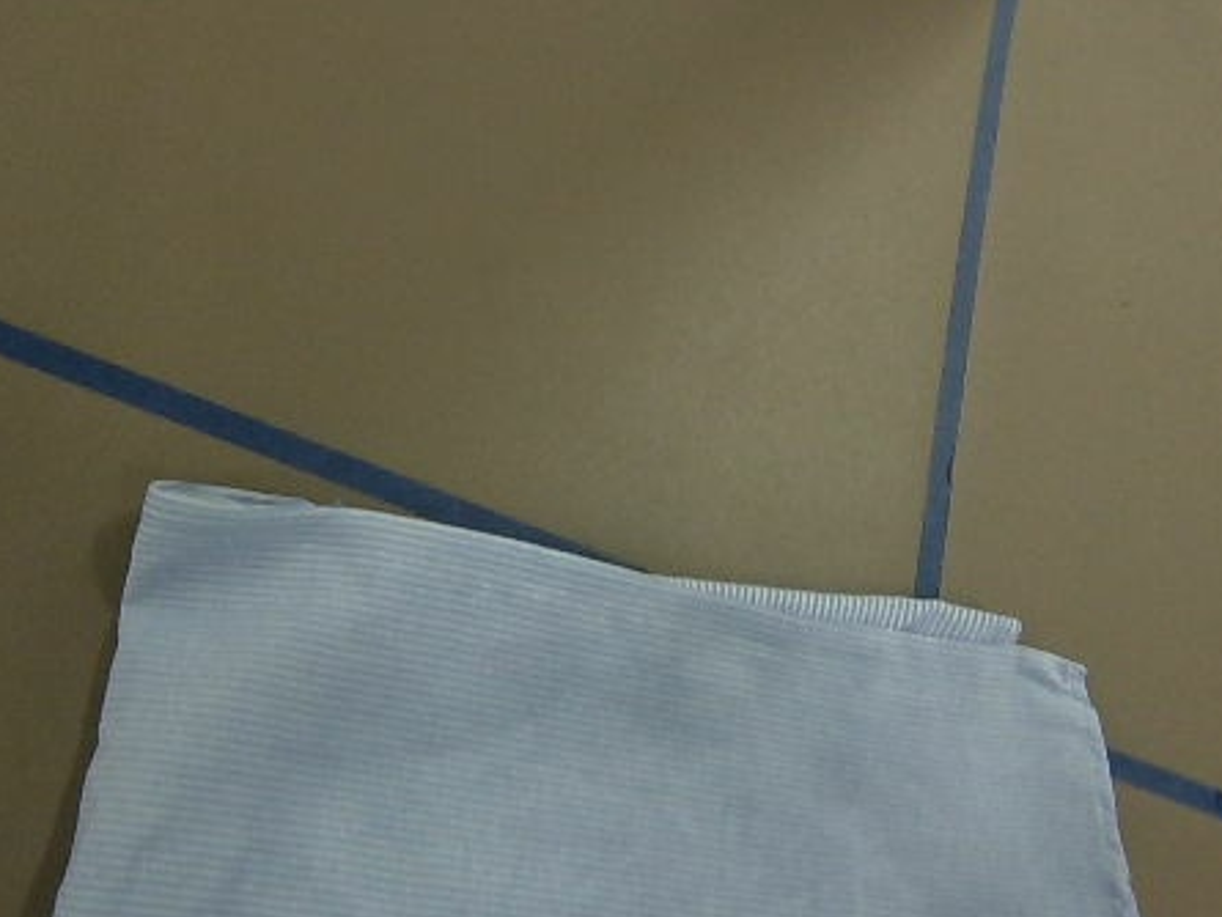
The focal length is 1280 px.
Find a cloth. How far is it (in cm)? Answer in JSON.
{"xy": [446, 805], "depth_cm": 35.5}
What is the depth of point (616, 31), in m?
0.469
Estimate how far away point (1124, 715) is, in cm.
45.1
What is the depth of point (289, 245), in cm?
39.8
